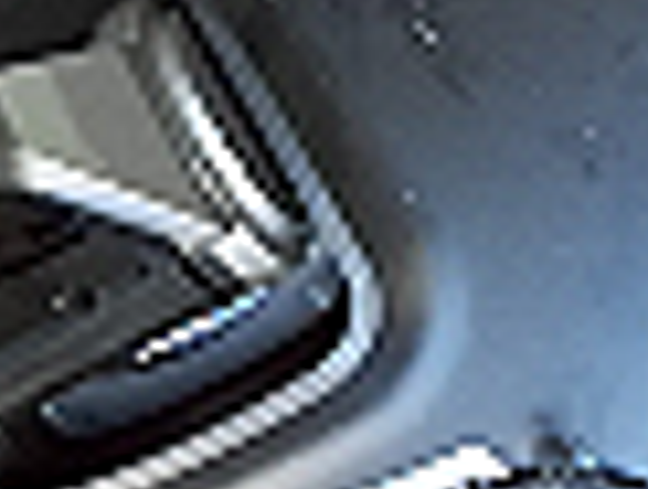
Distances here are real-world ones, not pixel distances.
distance between the spot at [621, 451] and the spot at [408, 292]: 10.0 centimeters
the spot at [345, 175] to the spot at [281, 398] dist: 9.8 centimeters
the spot at [408, 292] camera range: 40.2 centimeters
3D distance between the spot at [228, 441] and the spot at [430, 292]: 10.5 centimeters
the spot at [430, 292] observed depth: 40.1 centimeters
